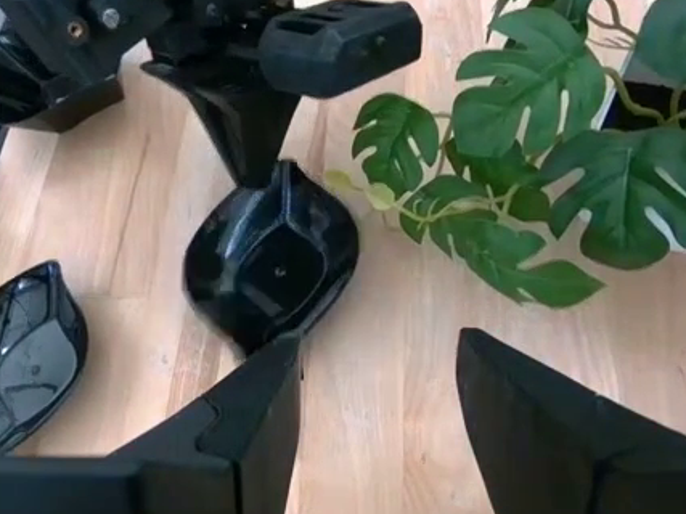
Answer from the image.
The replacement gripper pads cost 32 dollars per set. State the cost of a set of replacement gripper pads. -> A set of replacement gripper pads costs 32 dollars.
Compute the depth of the spot at x=110, y=101 in camera coordinates. Tell me briefly. -> Estimated at 34.6 cm.
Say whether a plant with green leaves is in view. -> Yes, it is.
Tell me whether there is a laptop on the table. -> No, there isn't.
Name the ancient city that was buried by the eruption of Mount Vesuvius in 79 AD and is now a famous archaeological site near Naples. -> The city was Pompeii.
Can you tell how far the plate at pixel x=272, y=275 is from the camera? Answer in a sentence. -> I'd estimate 25.1 cm.
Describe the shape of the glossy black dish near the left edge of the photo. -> Leaf-like with pointed ends
How far is it from the spot at x=110, y=101 over to the spot at x=52, y=156? Tell me briefly. -> About 5.3 cm, straight-line.
